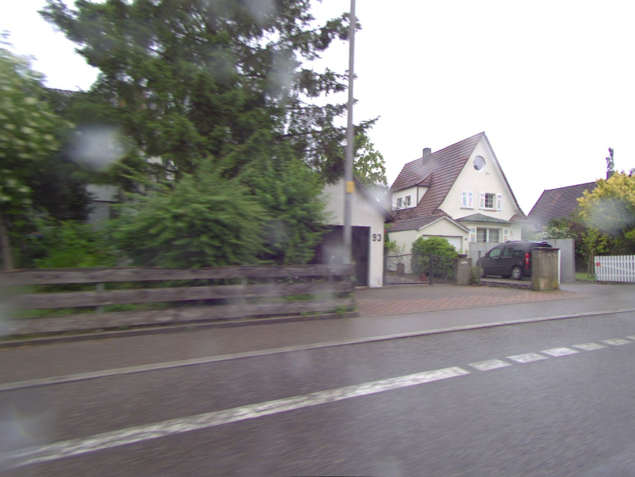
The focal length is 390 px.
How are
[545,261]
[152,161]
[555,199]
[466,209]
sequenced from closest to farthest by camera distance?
1. [152,161]
2. [545,261]
3. [466,209]
4. [555,199]

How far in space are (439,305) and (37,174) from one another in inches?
353

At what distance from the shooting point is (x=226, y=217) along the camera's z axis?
6379 mm

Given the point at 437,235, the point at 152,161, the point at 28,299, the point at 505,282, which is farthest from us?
the point at 437,235

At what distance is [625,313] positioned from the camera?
7.60 m

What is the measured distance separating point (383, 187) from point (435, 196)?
49.1 ft

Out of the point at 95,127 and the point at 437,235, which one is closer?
the point at 95,127

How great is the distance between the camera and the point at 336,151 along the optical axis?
10289 mm

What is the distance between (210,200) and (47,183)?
447cm

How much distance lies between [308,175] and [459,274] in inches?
351

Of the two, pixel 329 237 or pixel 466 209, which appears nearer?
pixel 329 237

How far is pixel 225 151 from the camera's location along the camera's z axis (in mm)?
8425

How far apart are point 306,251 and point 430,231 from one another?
13.2 meters

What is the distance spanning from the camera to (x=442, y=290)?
33.5 ft

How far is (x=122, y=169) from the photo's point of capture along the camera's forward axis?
7801 millimetres

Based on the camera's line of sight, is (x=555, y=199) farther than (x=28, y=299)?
Yes

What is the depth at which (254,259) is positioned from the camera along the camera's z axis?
25.3ft

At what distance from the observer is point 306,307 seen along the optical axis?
6913 millimetres

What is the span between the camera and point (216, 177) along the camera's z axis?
6.57m

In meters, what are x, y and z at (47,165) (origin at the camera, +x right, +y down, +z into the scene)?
(-5.59, -1.45, 8.37)

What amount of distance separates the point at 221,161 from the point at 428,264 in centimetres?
1209

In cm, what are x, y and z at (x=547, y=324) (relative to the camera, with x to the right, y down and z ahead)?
(394, 141, 652)

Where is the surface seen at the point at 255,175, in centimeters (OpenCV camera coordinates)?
(-125, -123, 803)
